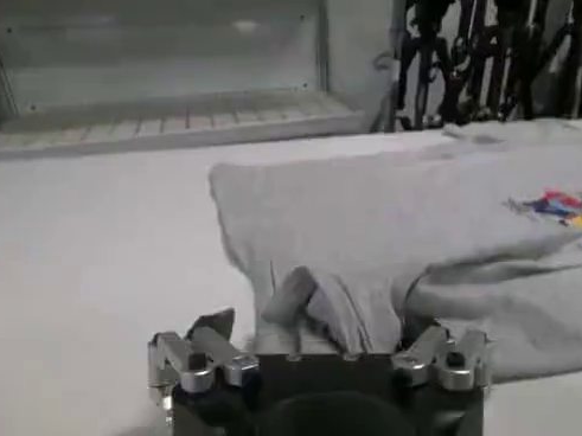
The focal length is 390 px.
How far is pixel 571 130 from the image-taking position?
1.841ft

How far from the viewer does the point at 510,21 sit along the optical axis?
111.7 cm

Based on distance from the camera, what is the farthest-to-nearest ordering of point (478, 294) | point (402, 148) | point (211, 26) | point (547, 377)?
point (211, 26), point (402, 148), point (478, 294), point (547, 377)

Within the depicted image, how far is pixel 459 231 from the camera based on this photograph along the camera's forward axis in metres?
0.33

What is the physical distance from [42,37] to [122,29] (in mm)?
209

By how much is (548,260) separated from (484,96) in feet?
3.51

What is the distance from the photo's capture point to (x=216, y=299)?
265mm

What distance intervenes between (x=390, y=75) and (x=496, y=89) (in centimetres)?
32.1

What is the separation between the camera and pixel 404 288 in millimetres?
250

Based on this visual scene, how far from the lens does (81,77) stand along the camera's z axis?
1109 millimetres

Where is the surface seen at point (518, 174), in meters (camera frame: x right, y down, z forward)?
(0.249, -0.047, 0.427)

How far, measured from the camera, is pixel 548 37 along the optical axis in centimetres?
129.7

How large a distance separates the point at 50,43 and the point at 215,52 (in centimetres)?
44.1

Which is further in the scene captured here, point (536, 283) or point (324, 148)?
point (324, 148)

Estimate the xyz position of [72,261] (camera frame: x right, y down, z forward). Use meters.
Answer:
(-0.174, 0.035, 0.310)

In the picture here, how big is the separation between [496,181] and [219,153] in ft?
1.13

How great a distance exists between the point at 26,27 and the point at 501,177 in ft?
3.94

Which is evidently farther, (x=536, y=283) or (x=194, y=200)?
(x=194, y=200)

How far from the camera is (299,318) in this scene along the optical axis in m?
0.23

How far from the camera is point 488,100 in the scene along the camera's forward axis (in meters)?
1.21

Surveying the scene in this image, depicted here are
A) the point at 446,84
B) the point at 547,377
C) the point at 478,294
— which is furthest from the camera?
the point at 446,84

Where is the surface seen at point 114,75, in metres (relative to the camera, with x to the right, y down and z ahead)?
(-0.511, -0.412, 1.128)

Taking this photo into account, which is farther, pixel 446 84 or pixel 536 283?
pixel 446 84
